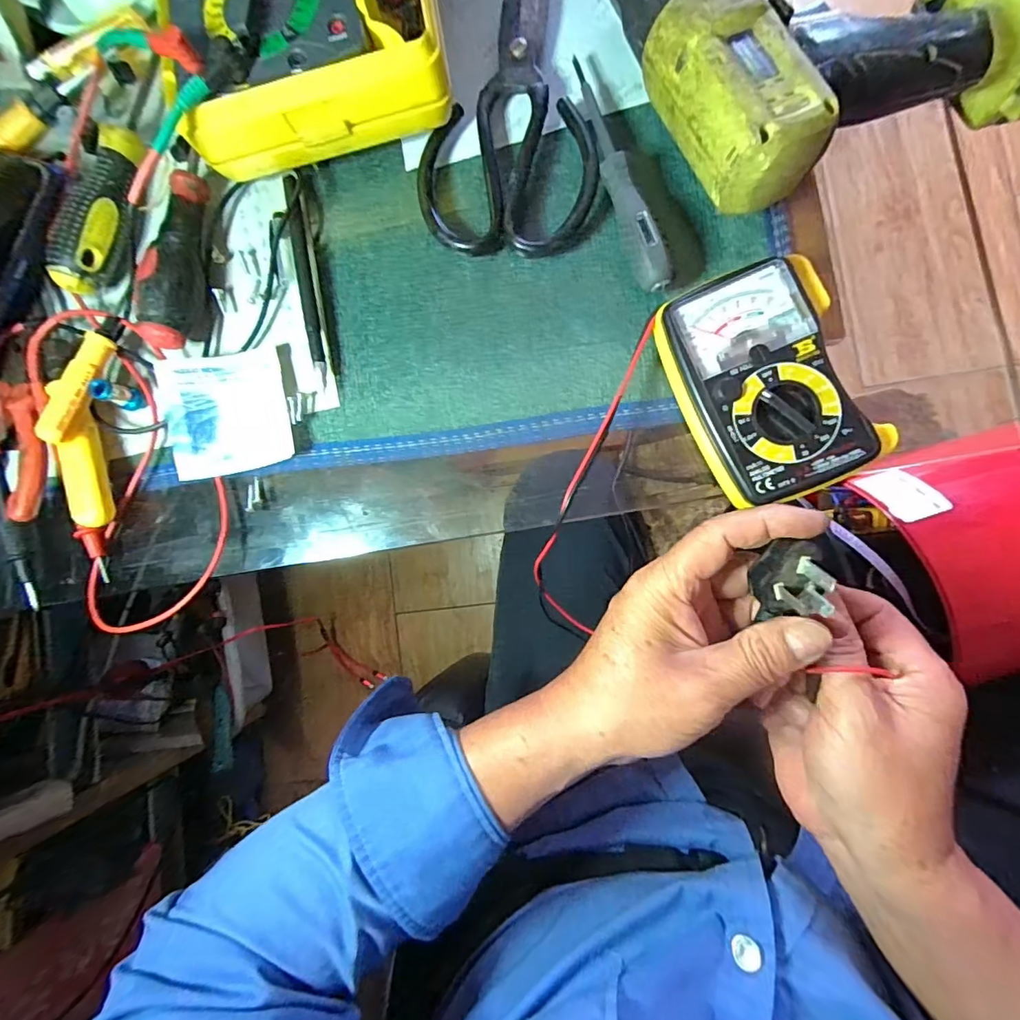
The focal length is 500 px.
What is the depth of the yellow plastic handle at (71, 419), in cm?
29.6
